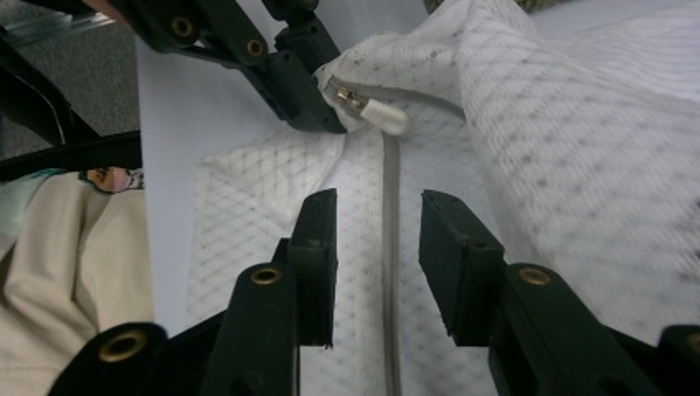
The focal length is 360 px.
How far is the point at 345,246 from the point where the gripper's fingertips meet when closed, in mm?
35

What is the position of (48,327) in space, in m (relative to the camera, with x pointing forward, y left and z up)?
(0.182, 0.154, -0.067)

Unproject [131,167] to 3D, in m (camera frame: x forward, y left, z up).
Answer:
(0.333, 0.204, 0.028)

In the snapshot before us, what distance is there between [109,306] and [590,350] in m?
0.226

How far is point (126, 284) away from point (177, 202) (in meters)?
0.078

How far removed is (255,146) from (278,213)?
0.114ft

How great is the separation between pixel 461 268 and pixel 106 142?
40.0cm

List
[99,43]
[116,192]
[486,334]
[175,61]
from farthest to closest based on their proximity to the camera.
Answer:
[99,43] → [116,192] → [175,61] → [486,334]

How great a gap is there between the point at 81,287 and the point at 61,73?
121.9 centimetres

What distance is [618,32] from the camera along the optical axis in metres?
0.159

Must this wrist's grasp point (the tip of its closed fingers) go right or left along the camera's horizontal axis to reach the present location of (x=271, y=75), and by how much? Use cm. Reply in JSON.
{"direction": "left", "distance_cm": 3.5}

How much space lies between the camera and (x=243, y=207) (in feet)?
0.508

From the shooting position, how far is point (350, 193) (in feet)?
0.494

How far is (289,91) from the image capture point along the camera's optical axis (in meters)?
0.123

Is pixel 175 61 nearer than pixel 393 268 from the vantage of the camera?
No

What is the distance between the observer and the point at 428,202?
8.7 cm

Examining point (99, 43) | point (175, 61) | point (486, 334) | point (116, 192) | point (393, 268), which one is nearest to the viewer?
point (486, 334)

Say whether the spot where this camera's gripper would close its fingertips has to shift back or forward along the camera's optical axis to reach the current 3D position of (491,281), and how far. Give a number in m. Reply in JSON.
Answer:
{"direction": "back", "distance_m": 0.044}

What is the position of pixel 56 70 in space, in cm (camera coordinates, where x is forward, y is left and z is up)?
(109.5, 90.0, 39.3)

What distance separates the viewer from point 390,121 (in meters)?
0.136

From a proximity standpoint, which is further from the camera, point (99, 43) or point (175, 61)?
point (99, 43)

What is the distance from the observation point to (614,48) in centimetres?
15.7

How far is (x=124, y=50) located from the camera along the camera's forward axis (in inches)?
42.32

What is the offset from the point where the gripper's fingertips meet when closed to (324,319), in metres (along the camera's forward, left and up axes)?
(-0.042, 0.014, -0.017)

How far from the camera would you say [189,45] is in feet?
0.340

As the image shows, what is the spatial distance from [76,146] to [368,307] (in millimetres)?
380

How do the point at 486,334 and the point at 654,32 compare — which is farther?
the point at 654,32
